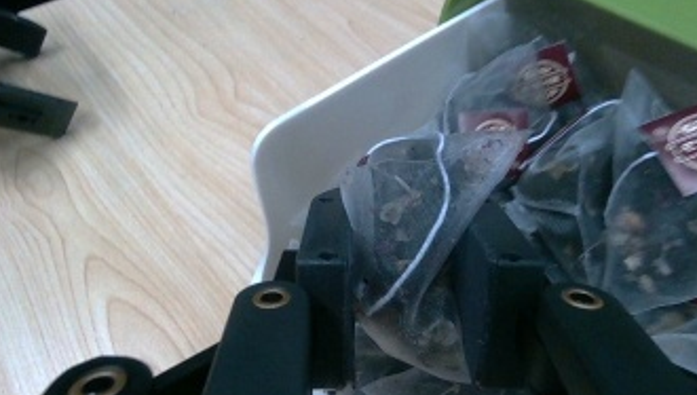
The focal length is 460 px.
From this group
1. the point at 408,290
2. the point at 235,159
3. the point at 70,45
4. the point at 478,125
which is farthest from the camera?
the point at 70,45

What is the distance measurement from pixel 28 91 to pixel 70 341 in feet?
0.443

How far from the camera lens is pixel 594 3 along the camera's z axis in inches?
4.74

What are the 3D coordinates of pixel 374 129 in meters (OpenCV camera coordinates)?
(0.008, -0.020, 0.139)

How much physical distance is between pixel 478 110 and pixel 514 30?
0.107ft

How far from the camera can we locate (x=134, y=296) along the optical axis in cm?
21.0

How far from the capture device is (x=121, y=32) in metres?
0.340

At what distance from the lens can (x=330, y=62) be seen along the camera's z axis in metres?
0.313

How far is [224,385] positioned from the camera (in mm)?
53

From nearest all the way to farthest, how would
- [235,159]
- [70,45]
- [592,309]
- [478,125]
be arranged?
[592,309] < [478,125] < [235,159] < [70,45]

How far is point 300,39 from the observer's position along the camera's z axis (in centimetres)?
33.0

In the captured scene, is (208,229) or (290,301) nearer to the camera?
(290,301)

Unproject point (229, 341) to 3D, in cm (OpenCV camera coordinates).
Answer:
(-1.6, 1.9, 6.1)

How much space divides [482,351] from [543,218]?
0.189 ft

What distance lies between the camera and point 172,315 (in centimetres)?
20.3

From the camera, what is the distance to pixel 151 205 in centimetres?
24.1

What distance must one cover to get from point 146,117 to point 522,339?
0.268 meters

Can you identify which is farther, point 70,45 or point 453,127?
point 70,45

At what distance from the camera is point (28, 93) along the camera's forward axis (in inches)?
9.54

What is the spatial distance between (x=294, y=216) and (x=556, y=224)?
70 mm

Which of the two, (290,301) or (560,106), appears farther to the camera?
(560,106)

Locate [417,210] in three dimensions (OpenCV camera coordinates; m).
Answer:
(0.013, 0.003, 0.090)

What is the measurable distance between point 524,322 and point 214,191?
20.1cm
